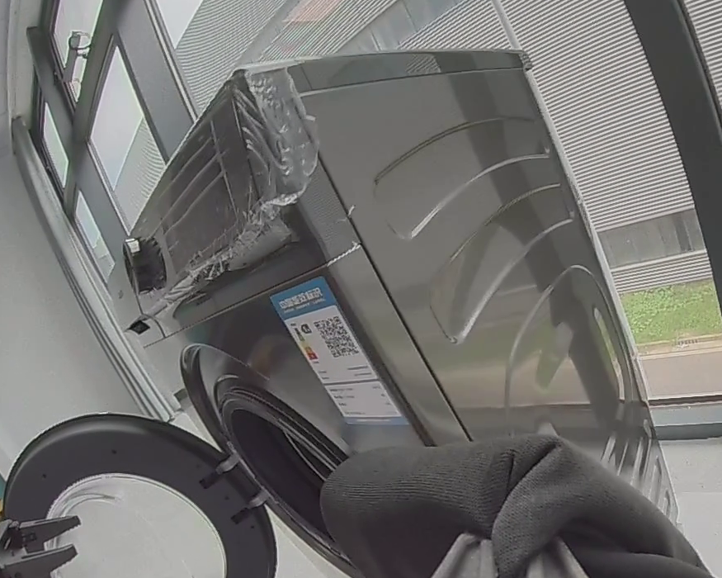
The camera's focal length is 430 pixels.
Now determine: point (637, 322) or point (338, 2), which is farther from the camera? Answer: I think point (338, 2).
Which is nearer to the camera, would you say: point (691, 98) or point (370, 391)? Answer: That would be point (370, 391).
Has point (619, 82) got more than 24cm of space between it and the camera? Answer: yes
